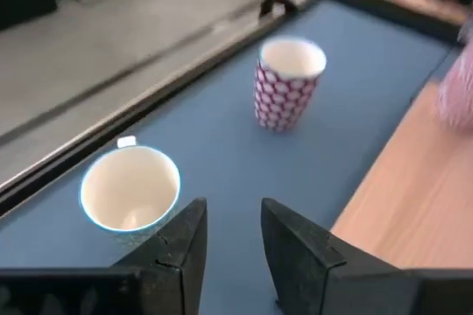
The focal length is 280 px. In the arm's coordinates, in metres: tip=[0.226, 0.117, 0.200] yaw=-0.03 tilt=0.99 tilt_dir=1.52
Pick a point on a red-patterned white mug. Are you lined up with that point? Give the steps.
Red-patterned white mug: pixel (291, 64)
Going straight down, the gripper lands at: (214, 306)
Gap right in the image: about 0.093 m
Gap up in the image: about 0.246 m
Image right, in the arm's axes = (cos(yaw), sin(yaw)) = (cos(-0.03), sin(-0.03)) = (1.000, -0.030)
Image up, in the arm's axes = (-sin(yaw), cos(yaw)) = (0.030, 1.000)
Move = gap right * image right + gap up * image up = 0.093 * (1.000, -0.030) + 0.246 * (0.030, 1.000) = (0.100, 0.243) m
Goal = tip + move = (0.226, 0.117) + (0.100, 0.243) = (0.326, 0.360) m
Distance to move = sqrt(0.100^2 + 0.243^2) = 0.263 m
Lined up (within 0.02 m)? 0.263 >= 0.02, so no
